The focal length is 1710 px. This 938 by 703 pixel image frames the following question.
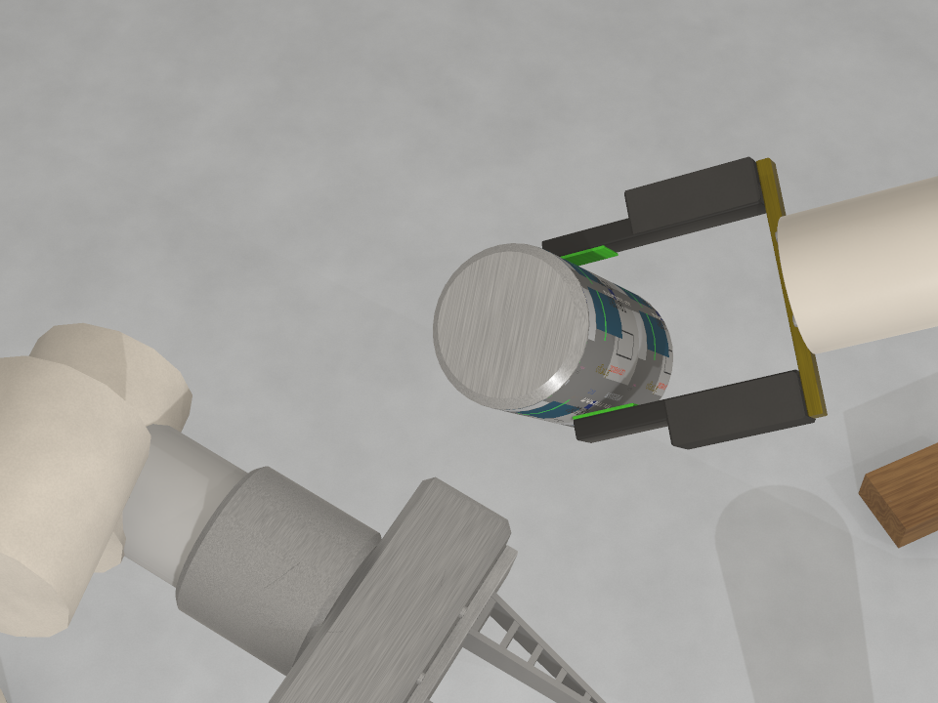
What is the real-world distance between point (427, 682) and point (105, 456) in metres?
0.156

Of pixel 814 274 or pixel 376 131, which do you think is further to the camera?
pixel 376 131

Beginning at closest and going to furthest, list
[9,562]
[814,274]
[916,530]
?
[9,562], [814,274], [916,530]

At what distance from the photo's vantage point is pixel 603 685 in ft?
3.060

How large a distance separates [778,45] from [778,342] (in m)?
0.272

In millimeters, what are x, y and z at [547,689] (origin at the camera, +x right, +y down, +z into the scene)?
(32, 137, 693)

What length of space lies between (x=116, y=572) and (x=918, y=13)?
71.2 cm

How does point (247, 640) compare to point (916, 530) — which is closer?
point (247, 640)

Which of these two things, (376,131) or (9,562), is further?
(376,131)

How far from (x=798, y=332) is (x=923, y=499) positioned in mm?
343

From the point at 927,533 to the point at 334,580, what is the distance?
0.456m

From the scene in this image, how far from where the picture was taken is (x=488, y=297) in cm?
67.3

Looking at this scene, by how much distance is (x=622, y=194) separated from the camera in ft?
3.772

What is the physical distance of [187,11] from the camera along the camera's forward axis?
1.253 meters

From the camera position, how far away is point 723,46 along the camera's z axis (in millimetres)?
1238

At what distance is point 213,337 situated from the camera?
107.3 centimetres

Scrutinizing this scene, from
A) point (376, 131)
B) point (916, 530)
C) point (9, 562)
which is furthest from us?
point (376, 131)

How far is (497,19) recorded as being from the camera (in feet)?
4.108

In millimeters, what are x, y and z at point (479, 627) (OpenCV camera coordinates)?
(4, 112, 695)

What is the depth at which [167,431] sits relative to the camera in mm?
702

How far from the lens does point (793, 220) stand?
0.673 m

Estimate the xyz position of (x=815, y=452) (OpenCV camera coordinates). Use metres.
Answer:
(0.208, 0.061, 1.027)

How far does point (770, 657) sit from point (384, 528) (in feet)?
0.754
